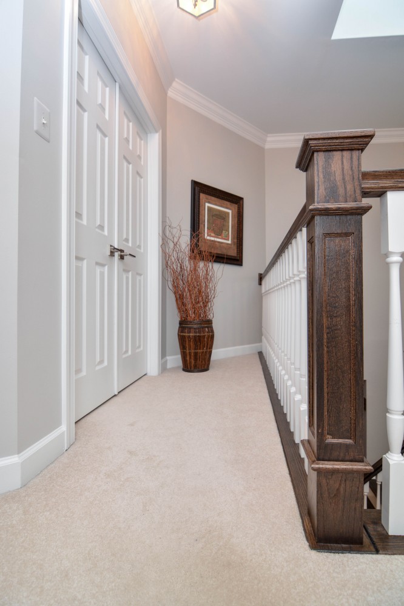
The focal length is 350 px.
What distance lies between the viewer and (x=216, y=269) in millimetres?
3514

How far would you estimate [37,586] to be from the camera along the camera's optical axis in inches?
27.2

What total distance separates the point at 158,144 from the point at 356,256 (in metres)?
2.25

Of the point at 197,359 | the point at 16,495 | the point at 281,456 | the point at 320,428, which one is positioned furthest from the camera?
the point at 197,359

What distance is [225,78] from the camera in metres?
3.10

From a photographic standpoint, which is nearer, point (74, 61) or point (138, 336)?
point (74, 61)

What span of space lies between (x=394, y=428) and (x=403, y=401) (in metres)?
0.07

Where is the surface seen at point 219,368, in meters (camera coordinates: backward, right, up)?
(-2.96, 0.15, -0.55)

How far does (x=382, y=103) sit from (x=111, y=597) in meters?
4.30

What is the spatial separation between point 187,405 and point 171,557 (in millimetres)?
1113

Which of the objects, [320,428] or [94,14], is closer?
[320,428]

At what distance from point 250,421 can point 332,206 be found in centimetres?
113

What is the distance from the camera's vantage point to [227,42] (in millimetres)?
2662

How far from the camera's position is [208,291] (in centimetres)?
293

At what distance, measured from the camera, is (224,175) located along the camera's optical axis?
3.62 meters

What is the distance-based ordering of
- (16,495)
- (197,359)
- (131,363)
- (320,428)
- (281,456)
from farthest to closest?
(197,359)
(131,363)
(281,456)
(16,495)
(320,428)

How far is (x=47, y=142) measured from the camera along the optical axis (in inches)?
47.7

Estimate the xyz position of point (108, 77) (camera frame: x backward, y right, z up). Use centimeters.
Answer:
(-195, -52, 124)

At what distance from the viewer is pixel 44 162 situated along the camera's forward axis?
1.19m

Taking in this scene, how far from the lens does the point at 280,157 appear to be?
4.20 metres

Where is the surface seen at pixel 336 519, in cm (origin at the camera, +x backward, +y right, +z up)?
(-81, 31, -50)

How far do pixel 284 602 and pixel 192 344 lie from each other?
2113 millimetres

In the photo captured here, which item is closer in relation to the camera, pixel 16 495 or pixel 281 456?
pixel 16 495
